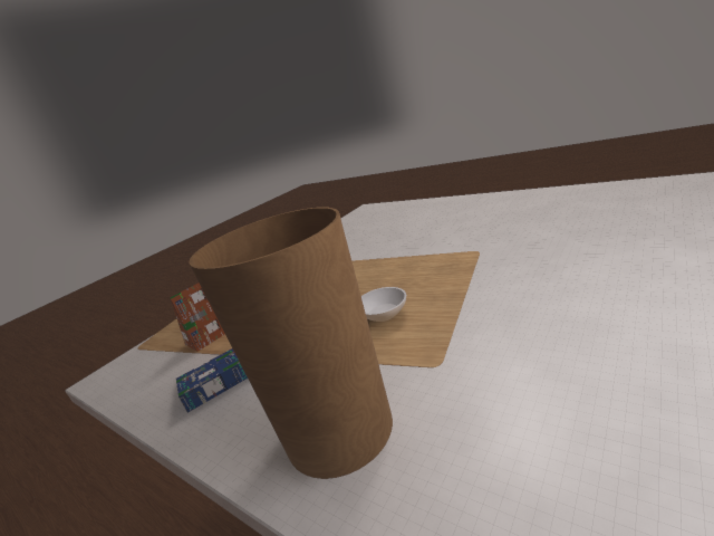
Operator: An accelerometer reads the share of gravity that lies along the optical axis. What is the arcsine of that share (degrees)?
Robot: Roughly 22°
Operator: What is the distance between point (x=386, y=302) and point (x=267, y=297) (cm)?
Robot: Roughly 37.5cm
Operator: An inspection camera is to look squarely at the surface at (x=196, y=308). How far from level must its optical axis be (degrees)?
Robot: Roughly 0°
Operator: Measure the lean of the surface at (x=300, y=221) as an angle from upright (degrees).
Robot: Roughly 2°
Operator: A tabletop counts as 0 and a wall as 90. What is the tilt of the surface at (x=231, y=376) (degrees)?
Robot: Roughly 89°
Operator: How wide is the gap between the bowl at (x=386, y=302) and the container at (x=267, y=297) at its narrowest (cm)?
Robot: Roughly 12.7cm
